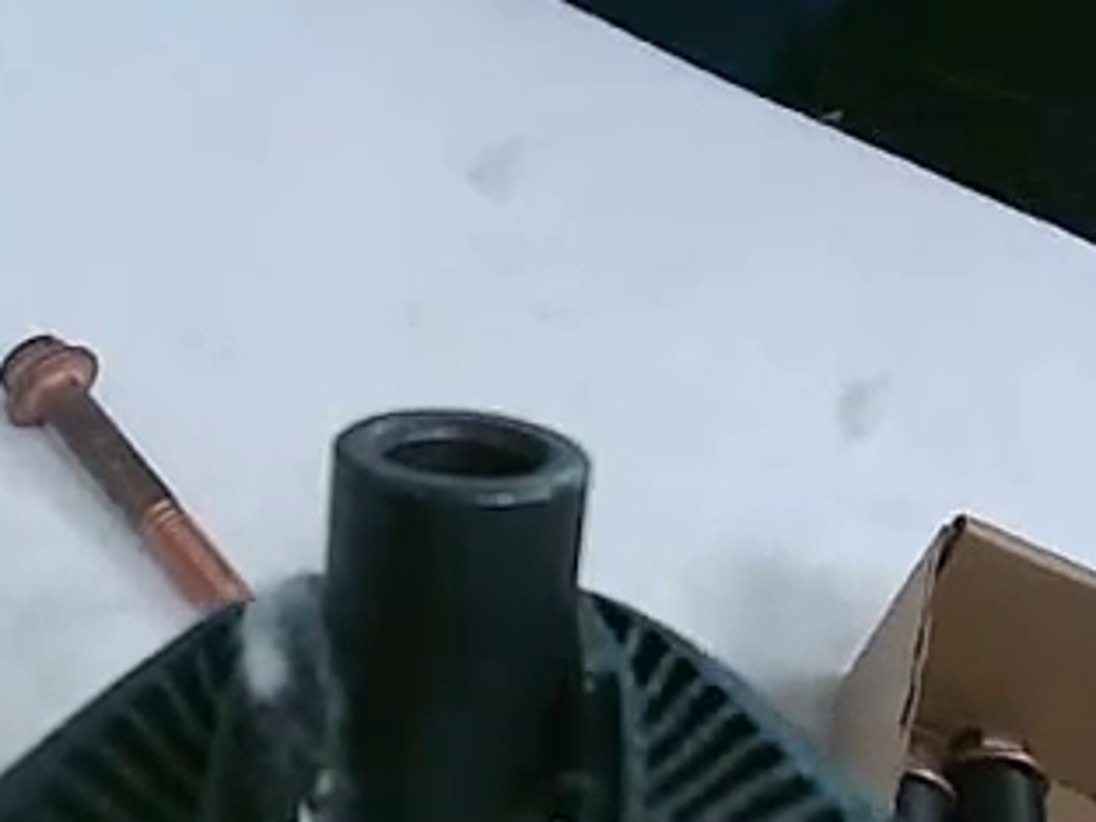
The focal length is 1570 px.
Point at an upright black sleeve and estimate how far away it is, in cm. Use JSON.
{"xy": [453, 589], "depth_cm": 11.6}
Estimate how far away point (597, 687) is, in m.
0.122
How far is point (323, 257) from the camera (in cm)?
38.7
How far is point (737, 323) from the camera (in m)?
0.420
